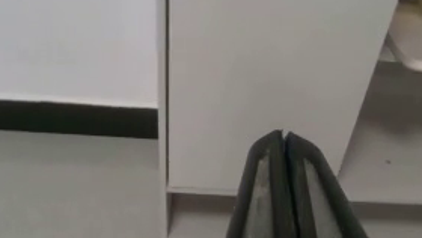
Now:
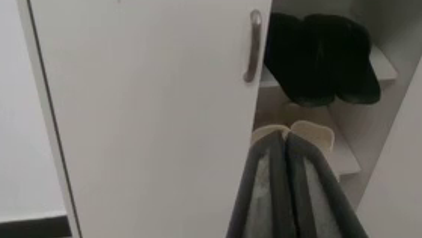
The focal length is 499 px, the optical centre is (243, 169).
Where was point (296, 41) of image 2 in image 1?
out of view
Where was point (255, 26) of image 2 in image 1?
out of view
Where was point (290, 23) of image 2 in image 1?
out of view
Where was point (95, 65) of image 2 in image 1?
out of view
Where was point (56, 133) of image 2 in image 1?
out of view
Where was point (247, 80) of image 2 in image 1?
out of view
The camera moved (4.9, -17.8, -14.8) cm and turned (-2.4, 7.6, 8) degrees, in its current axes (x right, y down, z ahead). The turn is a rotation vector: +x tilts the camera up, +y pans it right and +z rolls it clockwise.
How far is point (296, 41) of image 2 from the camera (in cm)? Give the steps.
Same point in image 1: out of view, so can't triangulate
Depth by eye ≈ 59.1 cm
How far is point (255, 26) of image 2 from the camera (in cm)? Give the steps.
Same point in image 1: out of view, so can't triangulate
Depth by eye ≈ 42.7 cm
